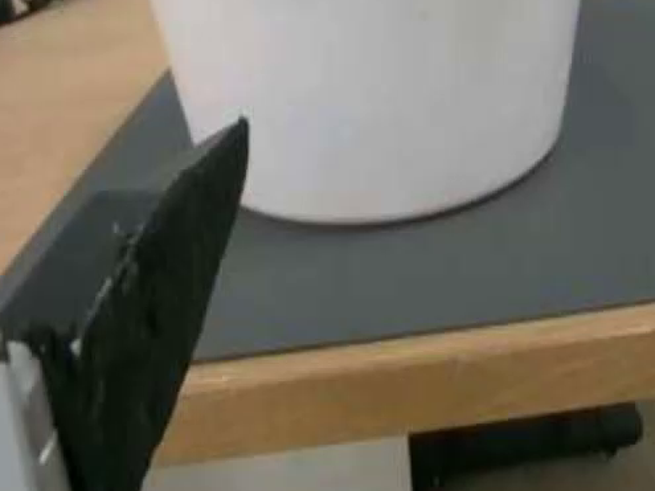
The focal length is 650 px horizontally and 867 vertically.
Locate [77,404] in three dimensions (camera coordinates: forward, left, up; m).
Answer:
(0.086, 0.029, -0.014)

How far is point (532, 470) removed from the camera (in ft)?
3.924

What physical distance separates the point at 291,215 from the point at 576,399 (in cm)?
13.0

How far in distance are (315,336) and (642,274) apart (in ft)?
0.408

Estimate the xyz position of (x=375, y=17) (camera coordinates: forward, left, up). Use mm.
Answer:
(232, -18, 63)

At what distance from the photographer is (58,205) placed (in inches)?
13.51

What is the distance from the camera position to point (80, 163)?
39.0 cm

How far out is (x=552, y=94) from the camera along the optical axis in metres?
0.288

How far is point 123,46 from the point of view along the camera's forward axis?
0.579 m

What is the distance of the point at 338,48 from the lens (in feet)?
0.782

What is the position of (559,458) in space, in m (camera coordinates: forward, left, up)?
(1.204, -0.444, -0.307)

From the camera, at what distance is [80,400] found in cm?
8.5

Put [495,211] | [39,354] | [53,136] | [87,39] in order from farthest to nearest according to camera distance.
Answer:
[87,39] → [53,136] → [495,211] → [39,354]

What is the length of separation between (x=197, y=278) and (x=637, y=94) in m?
0.323

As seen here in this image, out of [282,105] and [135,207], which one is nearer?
[135,207]

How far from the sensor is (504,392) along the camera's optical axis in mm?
230

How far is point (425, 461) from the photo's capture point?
1193 mm

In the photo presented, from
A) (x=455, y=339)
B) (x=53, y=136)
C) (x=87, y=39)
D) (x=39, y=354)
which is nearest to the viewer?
(x=39, y=354)

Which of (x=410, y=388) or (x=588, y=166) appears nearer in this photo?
(x=410, y=388)

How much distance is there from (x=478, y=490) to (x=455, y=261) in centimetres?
101.8

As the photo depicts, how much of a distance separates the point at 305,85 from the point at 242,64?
2.5cm

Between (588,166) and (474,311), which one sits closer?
(474,311)

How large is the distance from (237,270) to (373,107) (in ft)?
0.249
